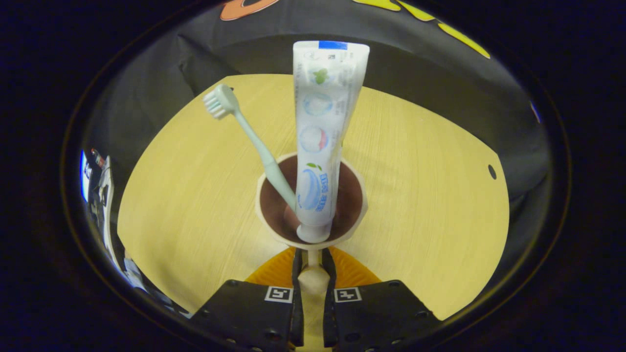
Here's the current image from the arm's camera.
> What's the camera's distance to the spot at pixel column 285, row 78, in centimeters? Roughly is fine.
38 cm.
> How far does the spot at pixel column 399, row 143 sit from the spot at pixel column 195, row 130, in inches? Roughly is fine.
Estimated: 17 in.
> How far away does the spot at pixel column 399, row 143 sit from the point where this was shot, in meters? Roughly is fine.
Somewhere near 0.25 m.
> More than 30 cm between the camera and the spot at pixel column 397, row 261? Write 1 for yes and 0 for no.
0
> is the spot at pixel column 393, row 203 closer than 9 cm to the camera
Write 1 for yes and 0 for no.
0
